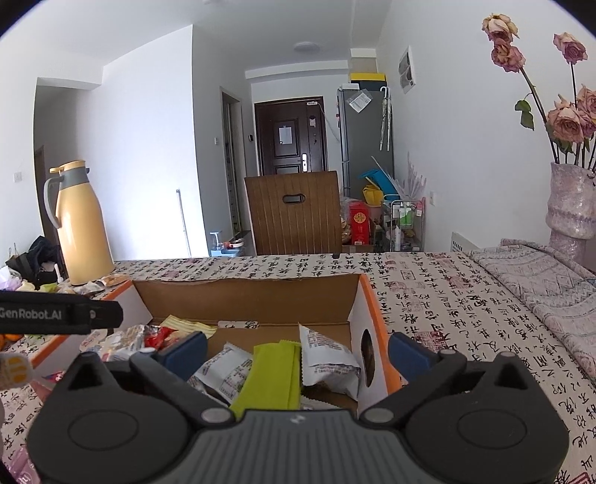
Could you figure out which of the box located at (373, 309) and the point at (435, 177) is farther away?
the point at (435, 177)
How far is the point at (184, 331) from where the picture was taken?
~11.5 inches
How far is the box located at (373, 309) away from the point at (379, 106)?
~116.4 inches
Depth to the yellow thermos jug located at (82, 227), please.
~20.3 inches
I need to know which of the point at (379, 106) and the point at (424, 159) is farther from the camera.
the point at (379, 106)
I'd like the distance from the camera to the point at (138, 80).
~85.0 inches
